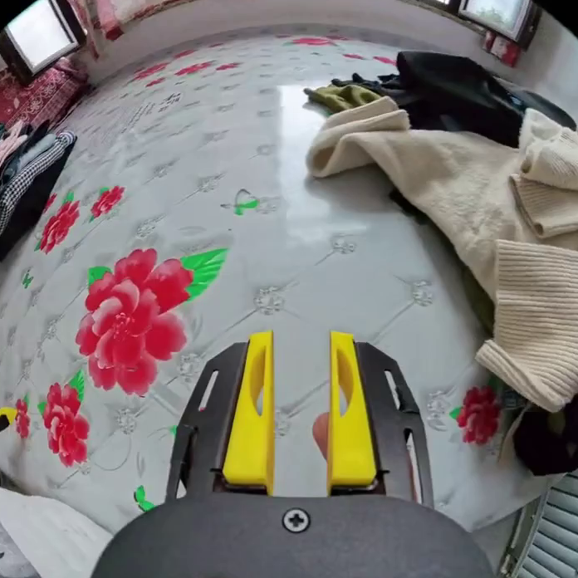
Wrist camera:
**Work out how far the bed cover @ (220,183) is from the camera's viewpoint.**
The bed cover @ (220,183) sits 33.3 centimeters from the camera.

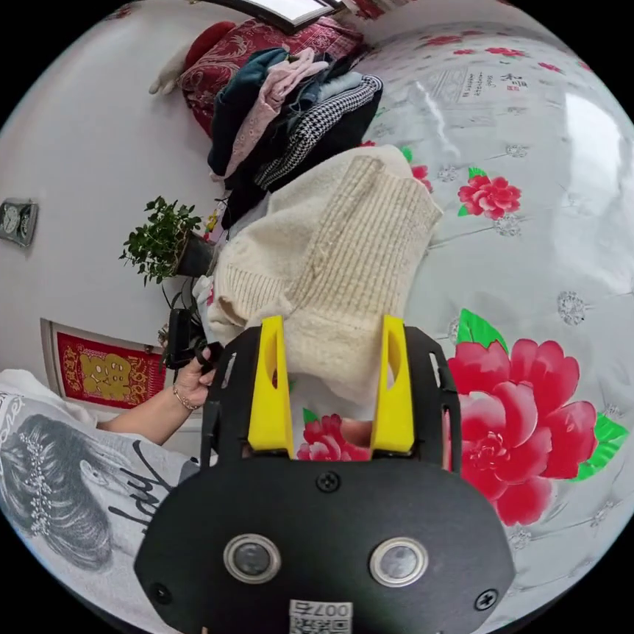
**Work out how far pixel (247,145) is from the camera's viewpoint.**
Pixel (247,145) sits 30.2 centimeters from the camera.

